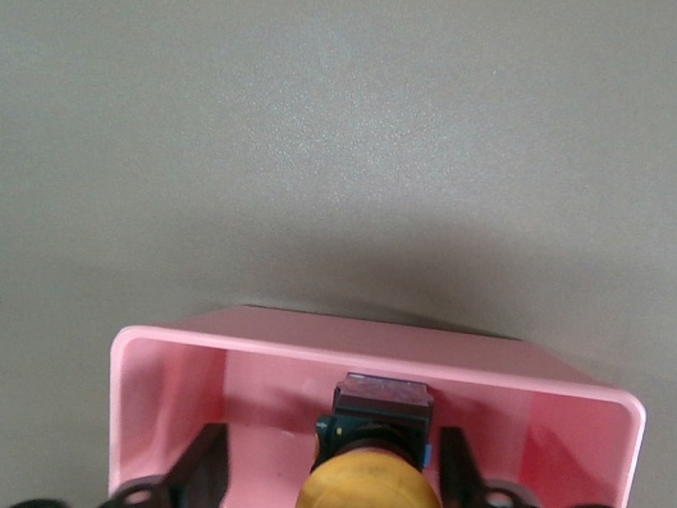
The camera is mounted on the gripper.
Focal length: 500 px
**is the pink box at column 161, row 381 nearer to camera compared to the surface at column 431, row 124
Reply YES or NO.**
YES.

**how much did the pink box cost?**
can't tell the price from a photo.

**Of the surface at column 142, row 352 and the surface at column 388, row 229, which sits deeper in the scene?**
The surface at column 388, row 229.

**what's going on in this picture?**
a pink open box sits on a plain grey surface, with a black and yellow object inside it and dark gripper parts at the bottom edge.

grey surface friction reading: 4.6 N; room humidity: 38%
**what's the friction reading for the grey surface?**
4.6 N

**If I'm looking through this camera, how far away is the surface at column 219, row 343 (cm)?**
Approx. 14.1 centimeters.

